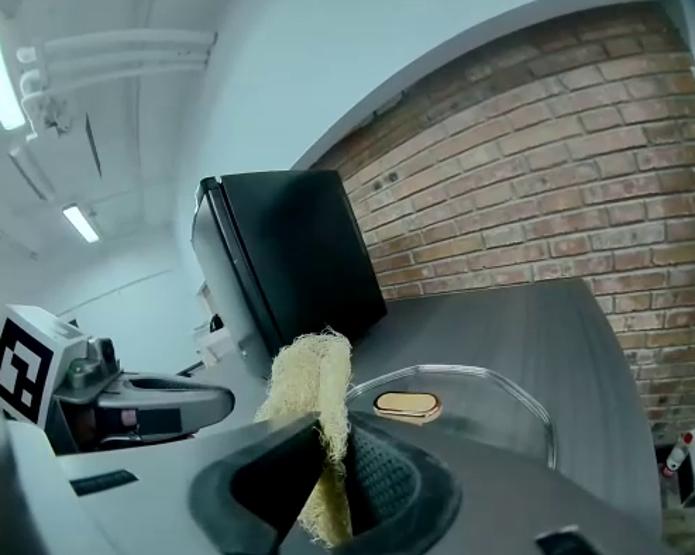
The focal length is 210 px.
depth to the point at (437, 393) - 27.3 cm
farther one between the point at (357, 176) and the lid at pixel (489, 400) - the point at (357, 176)
straight-line distance the scrubber at pixel (309, 379) to the lid at pixel (489, 400) - 25.7 cm
the point at (179, 141) depth - 175.6 cm
